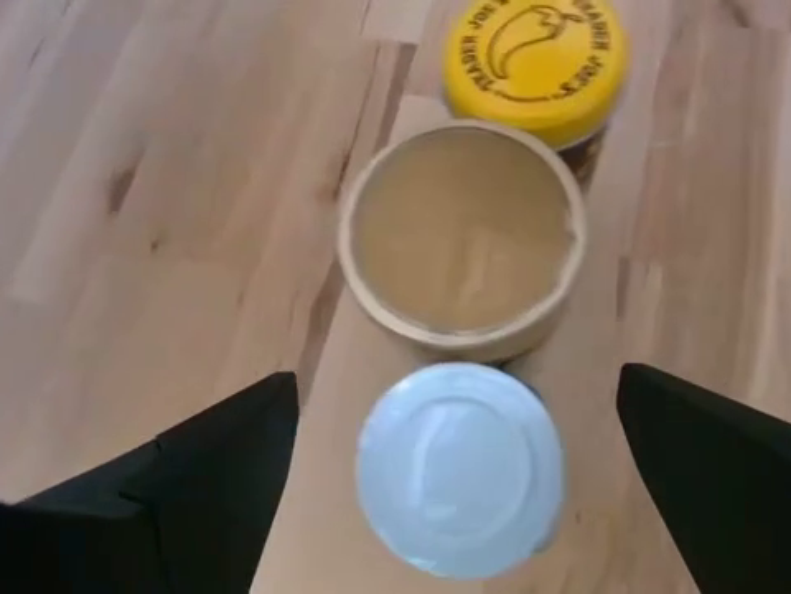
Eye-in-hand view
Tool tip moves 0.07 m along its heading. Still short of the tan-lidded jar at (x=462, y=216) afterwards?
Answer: No.
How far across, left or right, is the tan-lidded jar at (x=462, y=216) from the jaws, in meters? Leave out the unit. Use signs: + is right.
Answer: 0.003
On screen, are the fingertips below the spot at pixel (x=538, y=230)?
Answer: Yes.
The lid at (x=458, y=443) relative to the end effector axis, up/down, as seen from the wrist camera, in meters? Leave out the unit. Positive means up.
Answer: -0.012
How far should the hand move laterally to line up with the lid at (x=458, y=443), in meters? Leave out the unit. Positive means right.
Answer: 0.001
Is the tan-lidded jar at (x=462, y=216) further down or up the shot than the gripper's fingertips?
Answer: Up.
